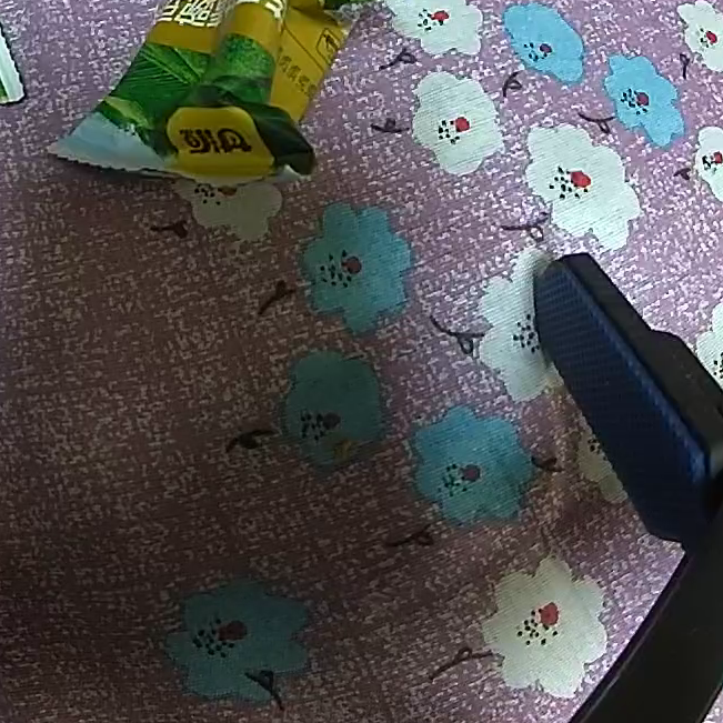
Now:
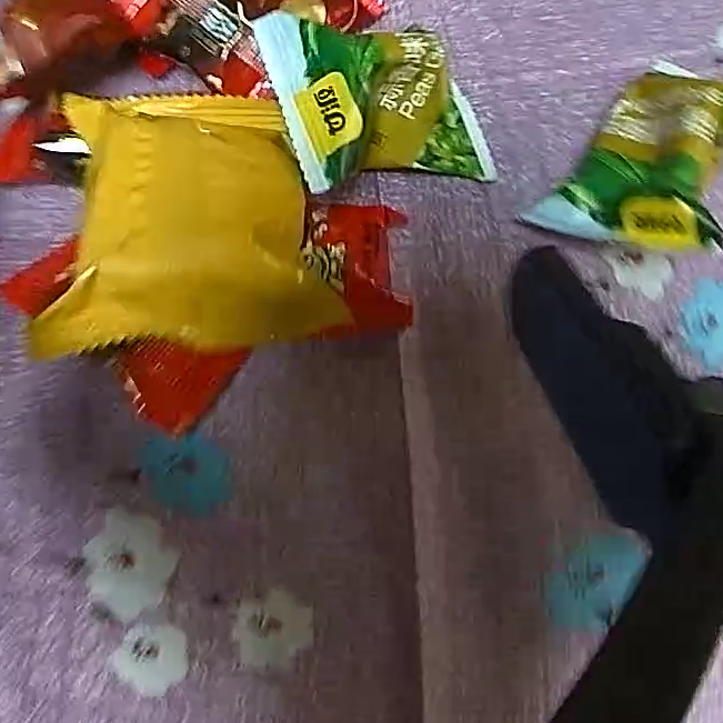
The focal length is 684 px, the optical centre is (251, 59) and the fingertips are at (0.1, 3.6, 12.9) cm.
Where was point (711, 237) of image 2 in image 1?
[291, 151]
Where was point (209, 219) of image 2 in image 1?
out of view
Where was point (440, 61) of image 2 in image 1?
out of view
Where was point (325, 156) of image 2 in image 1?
out of view
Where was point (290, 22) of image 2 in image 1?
out of view
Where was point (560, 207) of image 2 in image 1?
[101, 130]
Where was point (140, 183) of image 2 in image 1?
out of view
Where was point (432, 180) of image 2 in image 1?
out of view
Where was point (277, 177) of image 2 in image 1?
out of view
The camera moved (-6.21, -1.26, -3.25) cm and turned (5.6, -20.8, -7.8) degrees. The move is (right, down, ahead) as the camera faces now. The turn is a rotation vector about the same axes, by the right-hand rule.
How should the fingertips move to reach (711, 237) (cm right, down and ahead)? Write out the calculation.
Match in image 1: (291, 151)
Lens distortion: too large to triangulate
Depth by eye ≈ 11.8 cm
Right of the camera ≈ 9.8 cm
Down from the camera ≈ 3.8 cm
From the fingertips = (right, down, depth) - fingertips = (9.8, 3.8, 11.8) - (0.1, 3.6, 12.9) = (9.7, 0.2, -1.1) cm
If I closed now, would that point be between the fingertips? no
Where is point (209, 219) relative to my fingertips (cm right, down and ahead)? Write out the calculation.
Match in image 1: out of view, so can't triangulate
Depth by eye ≈ 13.9 cm
Right of the camera = (x - centre x) · depth / focal length = (209 - 251) · 13.9 / 684 = -0.9 cm
Down from the camera = (y - centre y) · depth / focal length = (219 - 59) · 13.9 / 684 = 3.3 cm
From the fingertips = (right, down, depth) - fingertips = (-0.9, 3.3, 13.9) - (0.1, 3.6, 12.9) = (-1.0, -0.3, 1.0) cm
If I closed now, would that point be between the fingertips? maybe
